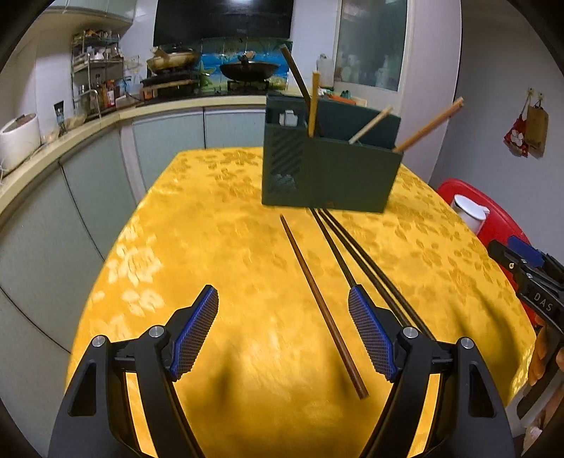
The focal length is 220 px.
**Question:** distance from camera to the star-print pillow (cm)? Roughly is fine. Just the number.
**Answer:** not in frame

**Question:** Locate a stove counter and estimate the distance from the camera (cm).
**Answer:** [197, 106], 77 cm

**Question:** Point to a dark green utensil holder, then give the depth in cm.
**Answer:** [328, 173], 30 cm

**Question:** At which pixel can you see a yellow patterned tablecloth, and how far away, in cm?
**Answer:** [212, 247], 26 cm

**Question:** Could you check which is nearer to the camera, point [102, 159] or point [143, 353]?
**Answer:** point [143, 353]

